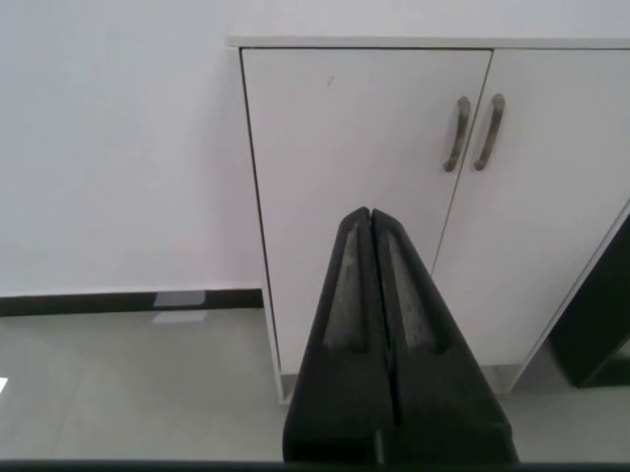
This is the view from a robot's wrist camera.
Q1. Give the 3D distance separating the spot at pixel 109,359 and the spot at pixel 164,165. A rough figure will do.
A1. 476 millimeters

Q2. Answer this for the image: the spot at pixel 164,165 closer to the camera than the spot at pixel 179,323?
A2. yes

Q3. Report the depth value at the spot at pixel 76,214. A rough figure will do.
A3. 783 millimeters

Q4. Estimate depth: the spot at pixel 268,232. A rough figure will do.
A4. 546 millimeters

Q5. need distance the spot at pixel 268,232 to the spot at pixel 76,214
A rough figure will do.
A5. 439 millimeters

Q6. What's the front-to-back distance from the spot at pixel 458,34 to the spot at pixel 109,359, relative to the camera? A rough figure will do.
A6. 534 millimeters

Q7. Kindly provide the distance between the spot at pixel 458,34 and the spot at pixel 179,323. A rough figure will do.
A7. 826 millimeters

